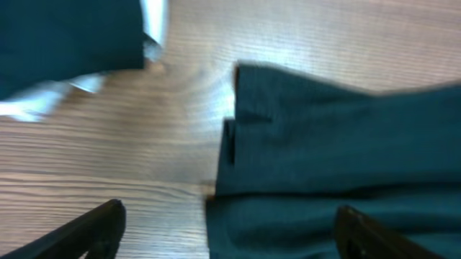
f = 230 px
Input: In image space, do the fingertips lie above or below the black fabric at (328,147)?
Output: below
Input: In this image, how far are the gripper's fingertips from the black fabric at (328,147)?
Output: around 20.5 cm
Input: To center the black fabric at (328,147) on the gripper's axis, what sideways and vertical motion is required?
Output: 11.2 cm right, 6.3 cm down
